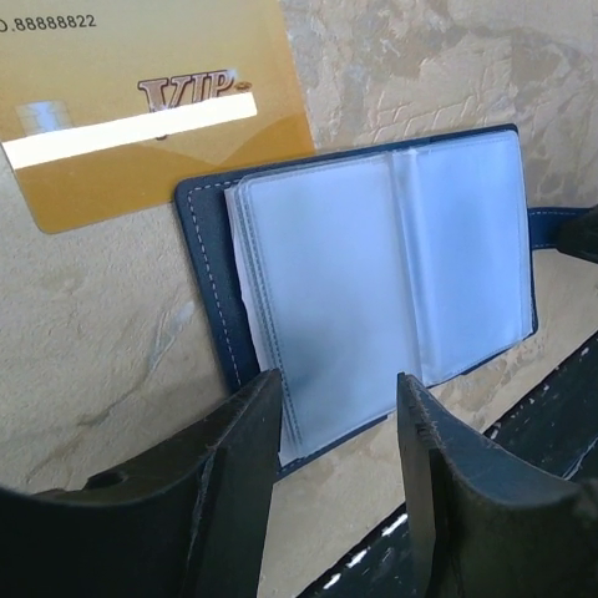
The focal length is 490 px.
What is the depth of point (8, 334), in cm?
11.9
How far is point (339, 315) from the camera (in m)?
0.17
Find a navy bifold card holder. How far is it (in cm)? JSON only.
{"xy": [360, 267], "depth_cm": 17.1}
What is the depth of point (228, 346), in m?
0.15
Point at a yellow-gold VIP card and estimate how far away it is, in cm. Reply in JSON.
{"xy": [116, 100], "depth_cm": 12.7}
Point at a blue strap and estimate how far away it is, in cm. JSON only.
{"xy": [546, 221], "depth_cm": 24.5}
